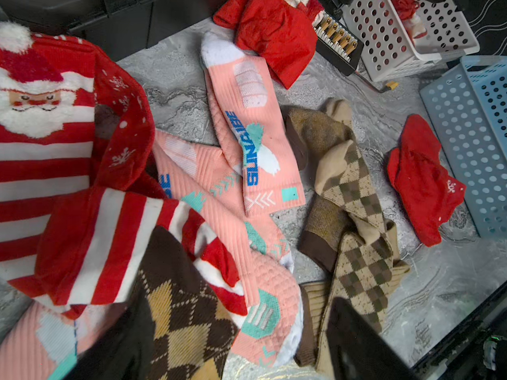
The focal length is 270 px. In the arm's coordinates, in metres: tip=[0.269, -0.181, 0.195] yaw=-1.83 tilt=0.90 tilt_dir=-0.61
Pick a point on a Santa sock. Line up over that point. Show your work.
Santa sock: at (430, 192)
Spot straight below the gripper: (177, 292)
Gap right in the image ~ 0.373 m
Gap up in the image ~ 0.118 m
Image right, in the arm's axes = (cos(yaw), sin(yaw)) = (cos(-1.83), sin(-1.83)) = (-0.256, -0.967)
Image up, in the arm's axes = (-sin(yaw), cos(yaw)) = (0.967, -0.256)
Move = gap right * image right + gap up * image up = 0.373 * (-0.256, -0.967) + 0.118 * (0.967, -0.256) = (0.019, -0.391) m
Goal = tip + move = (0.269, -0.181) + (0.019, -0.391) = (0.288, -0.572) m
Length of the move = sqrt(0.019**2 + (-0.391)**2) = 0.391 m
Already lined up (within 0.02 m)? 0.391 >= 0.02, so no
